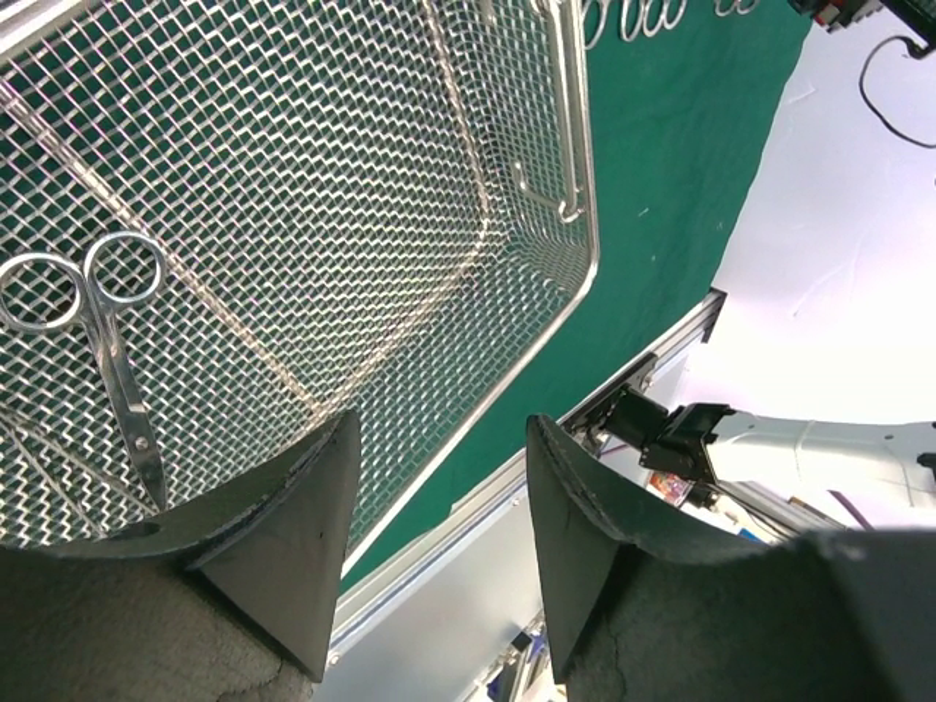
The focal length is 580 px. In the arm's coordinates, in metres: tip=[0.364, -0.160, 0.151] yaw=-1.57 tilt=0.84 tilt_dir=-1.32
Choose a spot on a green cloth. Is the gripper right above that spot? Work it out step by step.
Green cloth: pixel (683, 101)
Going straight down, the gripper lands at: (202, 250)
Gap right in the image ≈ 0.410 m
Gap up in the image ≈ -0.031 m (measured in the arm's xy plane; from this camera angle, the point appears above the landing spot)
Image right, in the arm's axes = (cos(yaw), sin(yaw)) = (cos(-1.57), sin(-1.57)) = (0.001, -1.000)
Image up, in the arm's axes = (-sin(yaw), cos(yaw)) = (1.000, 0.001)
Move = gap right * image right + gap up * image up = 0.410 * (0.001, -1.000) + (-0.031) * (1.000, 0.001) = (-0.031, -0.410) m
Goal = tip + move = (0.364, -0.160) + (-0.031, -0.410) = (0.333, -0.570) m
Distance to move = sqrt((-0.031)^2 + (-0.410)^2) = 0.411 m
Lined up (within 0.02 m)? 0.411 >= 0.02, so no
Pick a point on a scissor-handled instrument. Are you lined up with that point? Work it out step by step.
Scissor-handled instrument: pixel (95, 307)
Going straight down, the gripper lands at: (202, 250)
Gap right in the image ≈ -0.042 m
Gap up in the image ≈ -0.005 m
Image right, in the arm's axes = (cos(yaw), sin(yaw)) = (cos(-1.57), sin(-1.57)) = (0.001, -1.000)
Image up, in the arm's axes = (-sin(yaw), cos(yaw)) = (1.000, 0.001)
Move = gap right * image right + gap up * image up = -0.042 * (0.001, -1.000) + (-0.005) * (1.000, 0.001) = (-0.005, 0.042) m
Goal = tip + move = (0.364, -0.160) + (-0.005, 0.042) = (0.359, -0.118) m
Distance to move = sqrt((-0.005)^2 + 0.042^2) = 0.042 m
Lined up (within 0.02 m)? 0.042 >= 0.02, so no
